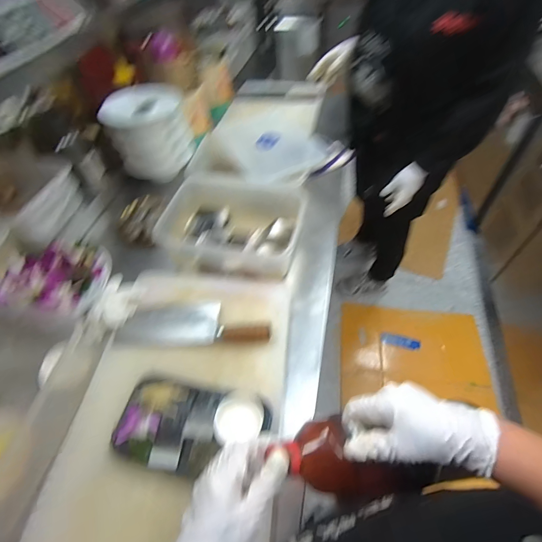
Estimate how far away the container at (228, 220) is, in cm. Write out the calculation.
Endpoints: (159, 217), (299, 235)
Actual size ≈ 33.7 cm
Size in the image = √((299 − 159)² + (235 − 217)²) = 141 px
Focal length ≈ 320 px
Distance from the camera = focal length × actual size / size in the image = 320 × 33.7 / 141 = 76.5 cm
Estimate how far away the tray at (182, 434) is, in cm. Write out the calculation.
Endpoints: (128, 399), (269, 430)
Actual size ≈ 22.7 cm
Size in the image = √((269 − 128)² + (430 − 399)²) = 144 px
Distance from the camera = focal length × actual size / size in the image = 320 × 22.7 / 144 = 50.4 cm
